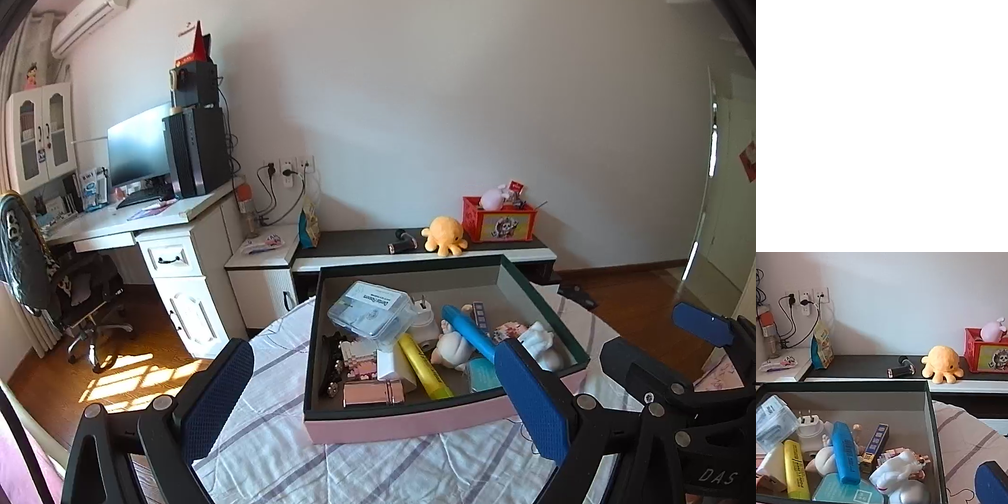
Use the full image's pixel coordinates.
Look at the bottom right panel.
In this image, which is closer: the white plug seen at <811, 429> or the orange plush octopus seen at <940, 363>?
white plug
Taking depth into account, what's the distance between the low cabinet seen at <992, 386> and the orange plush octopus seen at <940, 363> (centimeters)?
26.0
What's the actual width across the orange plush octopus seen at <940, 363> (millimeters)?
165
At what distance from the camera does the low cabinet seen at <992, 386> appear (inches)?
42.5
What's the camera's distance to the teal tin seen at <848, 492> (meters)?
0.252
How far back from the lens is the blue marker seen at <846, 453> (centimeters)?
28.5
